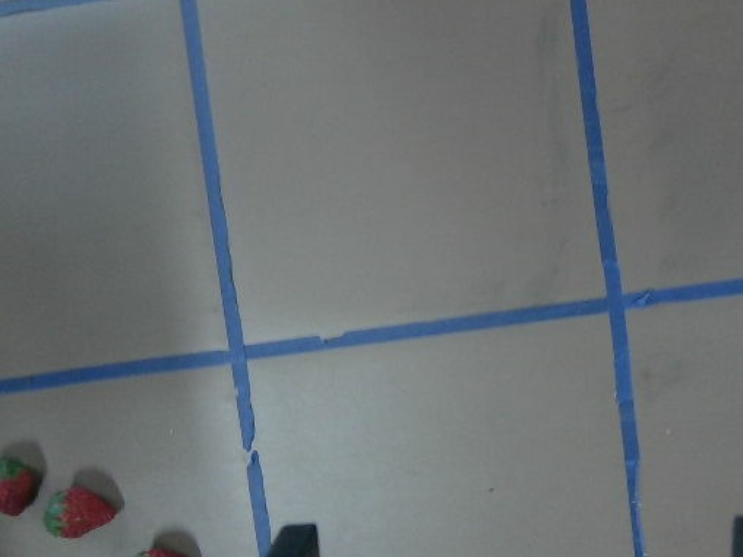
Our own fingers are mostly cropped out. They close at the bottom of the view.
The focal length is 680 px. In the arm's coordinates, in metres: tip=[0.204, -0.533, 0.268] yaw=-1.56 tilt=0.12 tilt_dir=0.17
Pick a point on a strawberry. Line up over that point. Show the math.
Strawberry: pixel (76, 509)
Where the gripper would land: (502, 387)
Gap right in the picture ≈ -0.267 m
Gap up in the picture ≈ -0.070 m
Picture right, in the arm's axes = (cos(yaw), sin(yaw)) = (cos(-1.56), sin(-1.56)) = (0.011, -1.000)
Picture up, in the arm's axes = (-sin(yaw), cos(yaw)) = (1.000, 0.011)
Move = gap right * picture right + gap up * picture up = -0.267 * (0.011, -1.000) + (-0.070) * (1.000, 0.011) = (-0.073, 0.266) m
Goal = tip + move = (0.204, -0.533) + (-0.073, 0.266) = (0.131, -0.267) m
Distance to move = sqrt((-0.073)^2 + 0.266^2) = 0.276 m
Lined up already (within 0.02 m)? 0.276 >= 0.02, so no
